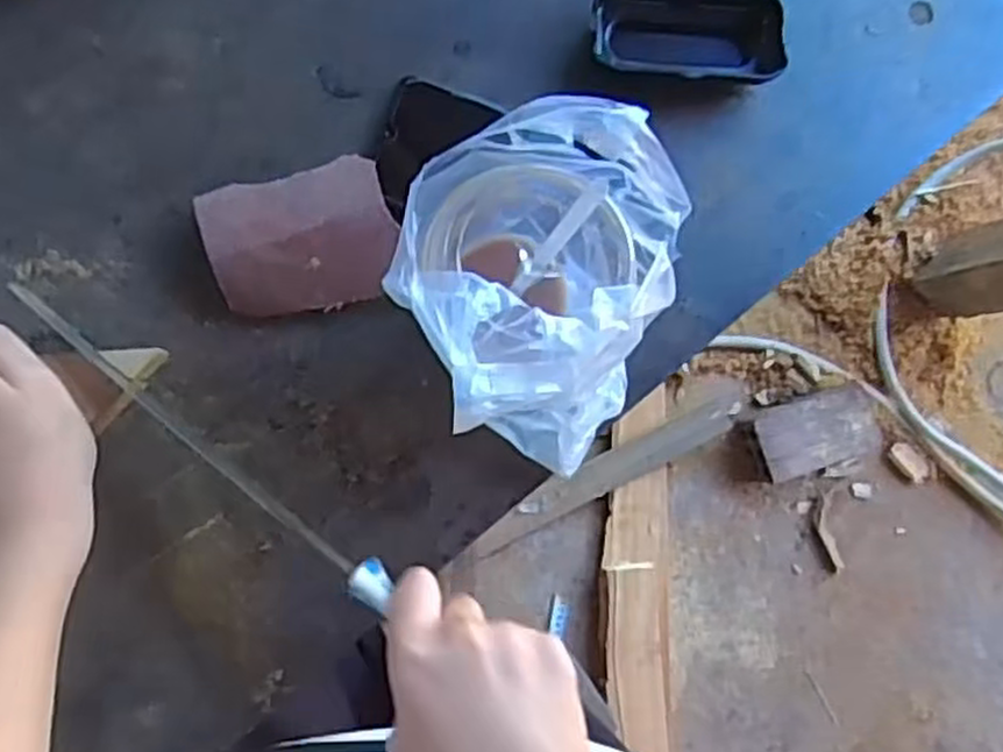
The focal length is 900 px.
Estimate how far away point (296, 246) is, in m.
0.455
